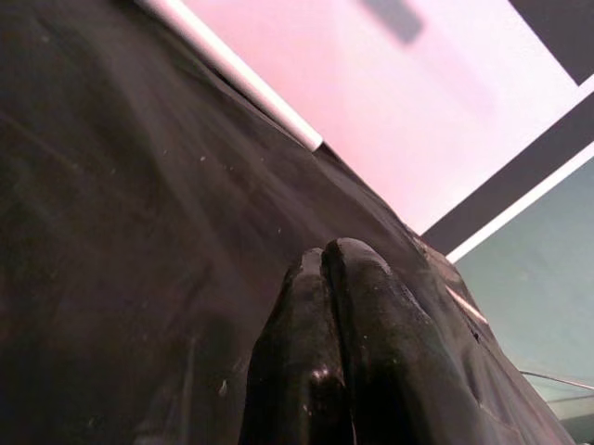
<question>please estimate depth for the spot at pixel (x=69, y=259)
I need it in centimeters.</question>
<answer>Looks like 12.9 centimeters.</answer>
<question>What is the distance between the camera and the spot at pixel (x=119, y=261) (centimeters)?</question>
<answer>Approximately 14.2 centimeters.</answer>
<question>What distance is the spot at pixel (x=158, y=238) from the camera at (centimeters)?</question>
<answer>It's roughly 16.0 centimeters from the lens.</answer>
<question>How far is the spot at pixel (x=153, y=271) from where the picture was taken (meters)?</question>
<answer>The depth is 0.150 meters.</answer>
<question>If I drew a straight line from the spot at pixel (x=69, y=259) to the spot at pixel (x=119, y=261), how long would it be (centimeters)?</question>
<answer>Best guess: 1.7 centimeters.</answer>
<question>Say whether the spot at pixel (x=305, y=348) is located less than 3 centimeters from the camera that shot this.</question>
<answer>no</answer>
